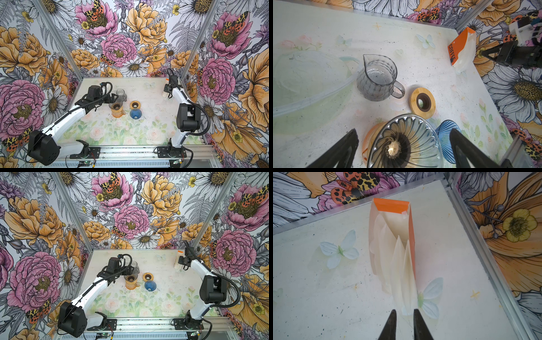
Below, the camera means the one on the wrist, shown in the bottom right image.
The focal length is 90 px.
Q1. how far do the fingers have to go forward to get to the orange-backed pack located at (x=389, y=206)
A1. Approx. 8 centimeters

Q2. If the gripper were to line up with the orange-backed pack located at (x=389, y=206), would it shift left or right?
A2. Left

